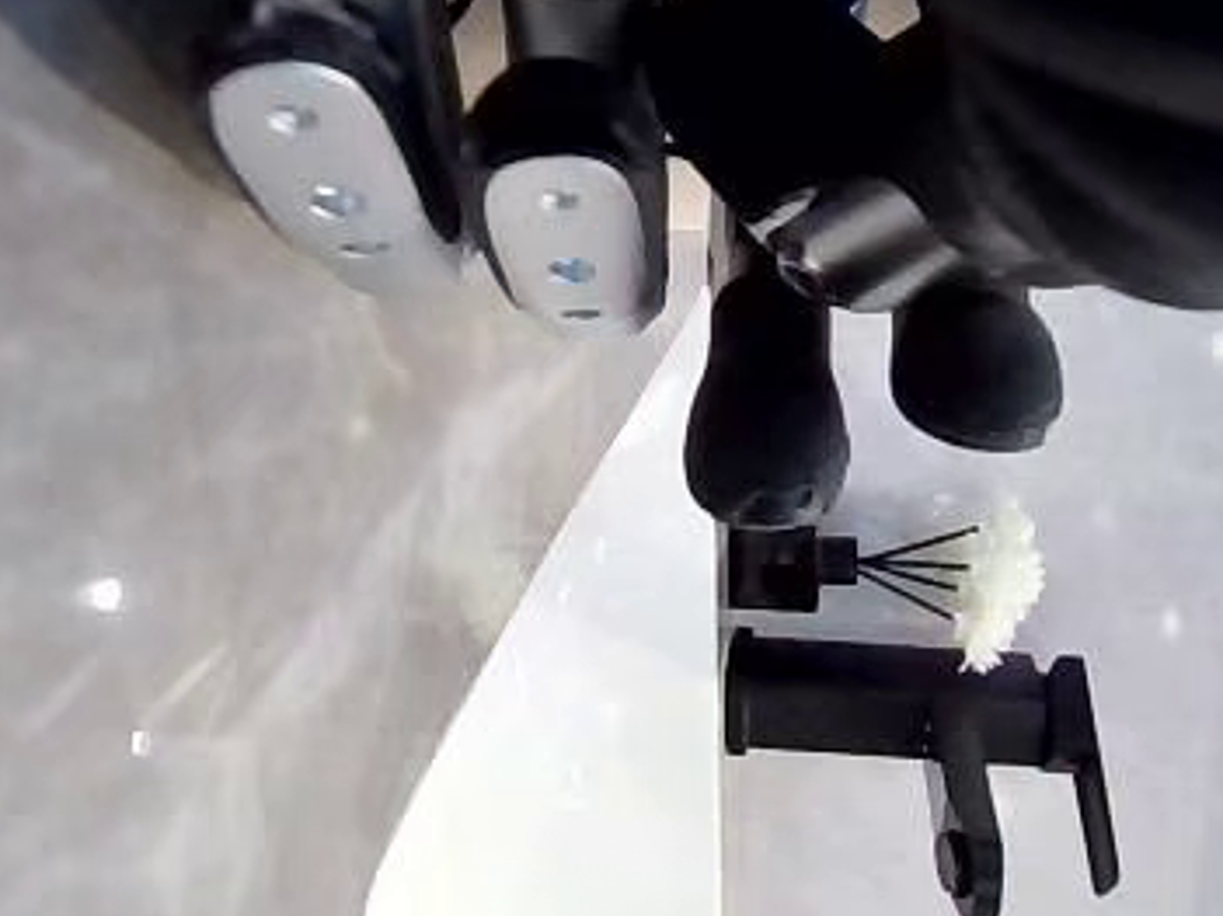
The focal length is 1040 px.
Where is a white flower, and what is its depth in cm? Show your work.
Position in the image: (980, 572)
Opposite edges: (983, 673), (1018, 499)
Apparent size = √((1018 − 983)² + (673 − 499)²) = 177 px
Real size ≈ 8.4 cm
Distance from the camera = focal length × real size / apparent size = 1040 × 8.4 / 177 = 49.4 cm
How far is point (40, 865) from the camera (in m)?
0.075
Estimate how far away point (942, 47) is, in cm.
7.1
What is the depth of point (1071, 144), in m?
0.062
